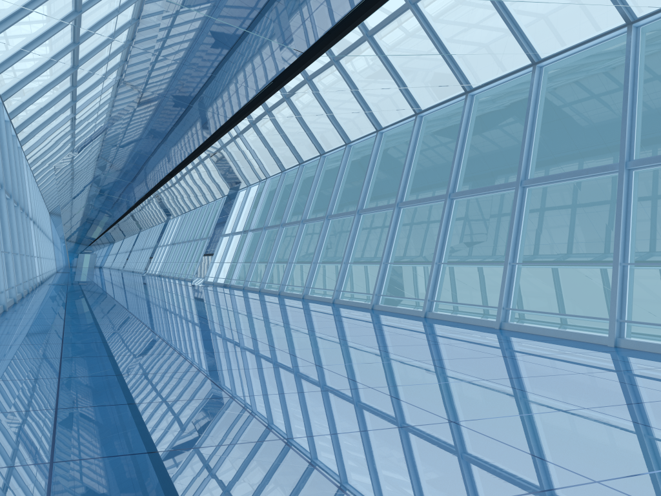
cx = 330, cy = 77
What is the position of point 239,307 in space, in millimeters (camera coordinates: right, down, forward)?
(-1868, 4725, 11259)

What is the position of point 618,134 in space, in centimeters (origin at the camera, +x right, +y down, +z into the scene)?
(2785, 552, 5293)

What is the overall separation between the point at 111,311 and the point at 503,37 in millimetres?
7962

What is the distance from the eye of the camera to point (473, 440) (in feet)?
8.92

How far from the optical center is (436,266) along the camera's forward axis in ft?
33.9

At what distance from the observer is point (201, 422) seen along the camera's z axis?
2.91 meters

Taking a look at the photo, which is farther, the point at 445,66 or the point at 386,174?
the point at 386,174

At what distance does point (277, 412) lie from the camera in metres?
3.15

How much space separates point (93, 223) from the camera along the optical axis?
4468cm

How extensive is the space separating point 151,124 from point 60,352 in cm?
776

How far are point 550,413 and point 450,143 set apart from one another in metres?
43.4

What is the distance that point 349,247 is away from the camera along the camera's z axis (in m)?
14.0

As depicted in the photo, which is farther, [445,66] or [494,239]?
[494,239]

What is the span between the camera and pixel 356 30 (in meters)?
6.74

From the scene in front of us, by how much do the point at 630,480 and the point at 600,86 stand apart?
57891mm

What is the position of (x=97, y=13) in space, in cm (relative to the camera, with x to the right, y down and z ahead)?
(-327, -90, 766)

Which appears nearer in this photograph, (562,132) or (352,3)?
(352,3)

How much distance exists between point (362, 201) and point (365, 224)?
23.3 m

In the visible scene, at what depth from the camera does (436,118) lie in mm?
46421

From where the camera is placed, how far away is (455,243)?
41.6 m

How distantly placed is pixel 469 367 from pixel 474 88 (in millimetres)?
7375

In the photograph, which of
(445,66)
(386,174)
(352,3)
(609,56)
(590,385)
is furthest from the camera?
(609,56)

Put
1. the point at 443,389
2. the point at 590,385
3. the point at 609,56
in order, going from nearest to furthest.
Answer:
the point at 443,389
the point at 590,385
the point at 609,56
